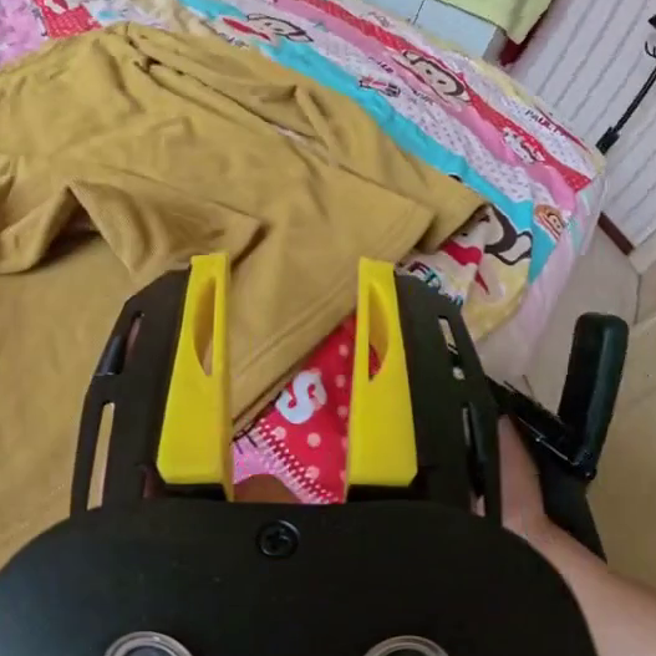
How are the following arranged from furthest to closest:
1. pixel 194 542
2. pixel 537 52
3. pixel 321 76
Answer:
pixel 537 52
pixel 321 76
pixel 194 542

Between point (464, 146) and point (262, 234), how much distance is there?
1.507 ft

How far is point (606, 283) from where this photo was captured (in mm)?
1871

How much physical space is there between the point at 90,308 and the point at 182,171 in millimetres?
174

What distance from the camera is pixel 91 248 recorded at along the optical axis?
0.267 m

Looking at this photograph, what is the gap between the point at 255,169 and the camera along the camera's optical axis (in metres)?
0.348

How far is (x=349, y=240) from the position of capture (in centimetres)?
33.5

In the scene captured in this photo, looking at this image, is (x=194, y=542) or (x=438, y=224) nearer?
(x=194, y=542)

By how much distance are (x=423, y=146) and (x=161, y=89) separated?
412 millimetres

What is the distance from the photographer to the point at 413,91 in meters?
0.606

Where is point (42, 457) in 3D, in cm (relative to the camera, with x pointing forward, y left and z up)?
(19.0, 19.5, -10.1)

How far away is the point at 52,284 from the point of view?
0.243m

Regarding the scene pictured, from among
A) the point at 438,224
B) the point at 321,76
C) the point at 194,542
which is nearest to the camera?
the point at 194,542

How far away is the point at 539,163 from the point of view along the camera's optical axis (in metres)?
0.608

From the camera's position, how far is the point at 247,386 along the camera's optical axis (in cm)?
24.6

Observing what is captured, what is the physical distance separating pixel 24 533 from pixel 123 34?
0.715m

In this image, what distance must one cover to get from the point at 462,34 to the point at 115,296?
2.246m

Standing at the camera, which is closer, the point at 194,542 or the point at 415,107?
the point at 194,542

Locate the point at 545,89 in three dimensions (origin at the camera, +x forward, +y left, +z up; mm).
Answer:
(1831, -1602, 1580)

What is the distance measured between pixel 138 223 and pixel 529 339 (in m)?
0.455

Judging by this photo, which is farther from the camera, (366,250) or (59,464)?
(366,250)

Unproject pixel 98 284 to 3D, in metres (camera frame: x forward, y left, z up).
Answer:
(0.256, 0.193, 0.031)

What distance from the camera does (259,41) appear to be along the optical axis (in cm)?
54.8
